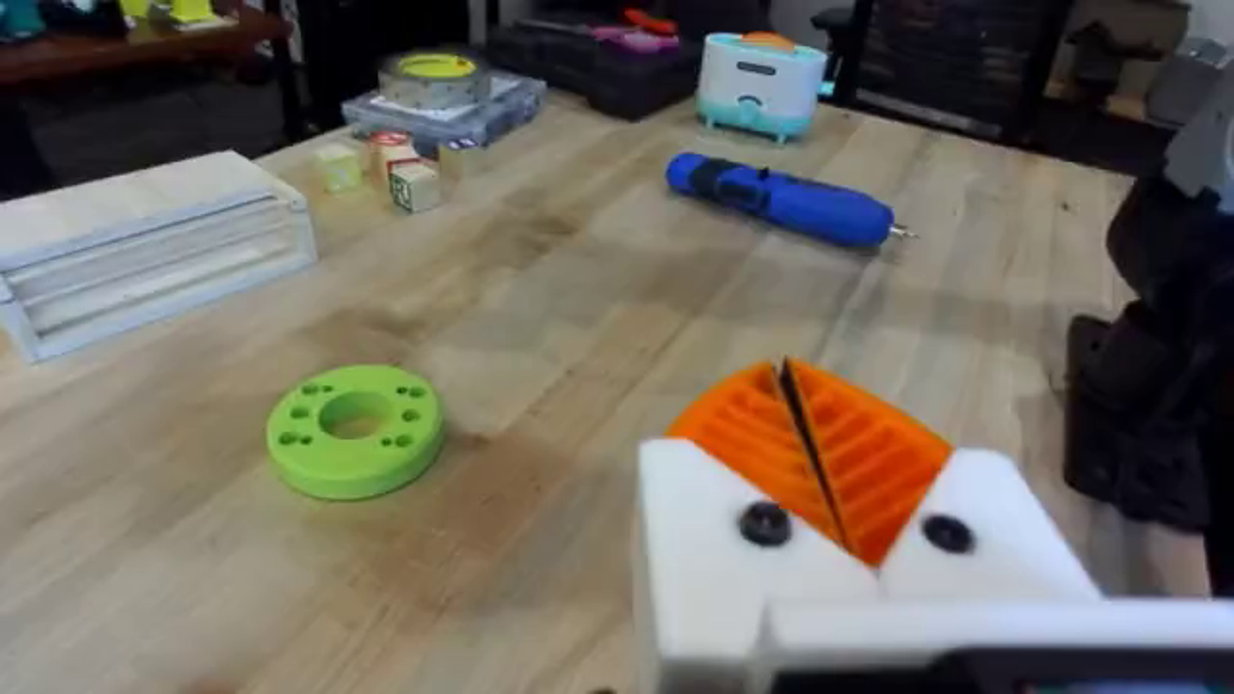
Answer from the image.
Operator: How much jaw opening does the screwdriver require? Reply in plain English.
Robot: Just about 42mm.
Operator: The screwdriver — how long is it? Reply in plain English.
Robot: My estimate is 230mm.
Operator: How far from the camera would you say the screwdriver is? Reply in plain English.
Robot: The camera is 587mm from the screwdriver.
